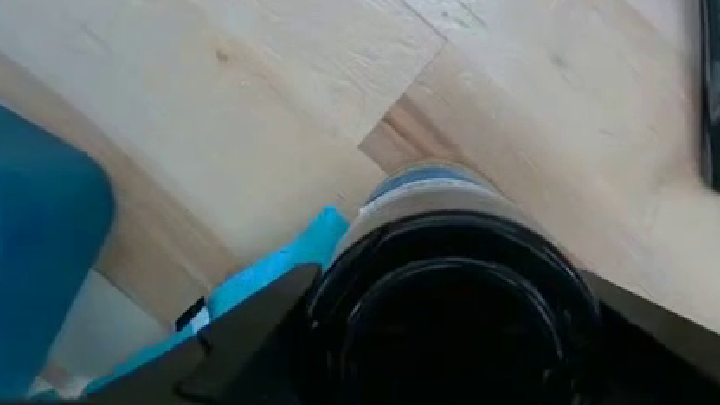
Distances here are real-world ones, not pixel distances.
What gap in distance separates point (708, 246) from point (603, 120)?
2.09 inches

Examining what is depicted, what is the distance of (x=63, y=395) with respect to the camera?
206mm

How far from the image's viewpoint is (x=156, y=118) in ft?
0.61

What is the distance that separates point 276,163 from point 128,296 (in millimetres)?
70

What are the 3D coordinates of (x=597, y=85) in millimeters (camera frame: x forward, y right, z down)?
(168, 74, -36)

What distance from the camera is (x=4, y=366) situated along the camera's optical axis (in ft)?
0.53

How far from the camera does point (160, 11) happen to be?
180 millimetres

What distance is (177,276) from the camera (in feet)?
0.63

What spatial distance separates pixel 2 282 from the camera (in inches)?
5.37

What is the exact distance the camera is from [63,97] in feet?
0.62

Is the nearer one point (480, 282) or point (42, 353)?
point (480, 282)

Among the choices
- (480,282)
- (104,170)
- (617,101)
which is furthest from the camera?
(104,170)

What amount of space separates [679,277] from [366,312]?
14.0cm

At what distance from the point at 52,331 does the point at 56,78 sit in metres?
0.08

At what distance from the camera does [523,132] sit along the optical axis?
0.17m

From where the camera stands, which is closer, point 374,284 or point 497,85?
point 374,284

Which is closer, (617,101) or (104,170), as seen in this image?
(617,101)

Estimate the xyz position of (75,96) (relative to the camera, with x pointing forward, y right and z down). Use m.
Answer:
(0.187, -0.093, -0.035)

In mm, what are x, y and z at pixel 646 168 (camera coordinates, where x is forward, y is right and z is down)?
(170, 90, -11)

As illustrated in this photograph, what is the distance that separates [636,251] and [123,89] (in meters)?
0.17

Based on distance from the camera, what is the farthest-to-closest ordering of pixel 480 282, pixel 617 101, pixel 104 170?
pixel 104 170, pixel 617 101, pixel 480 282

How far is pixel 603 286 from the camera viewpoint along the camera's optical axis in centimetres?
9.2

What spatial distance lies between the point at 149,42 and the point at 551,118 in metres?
0.13
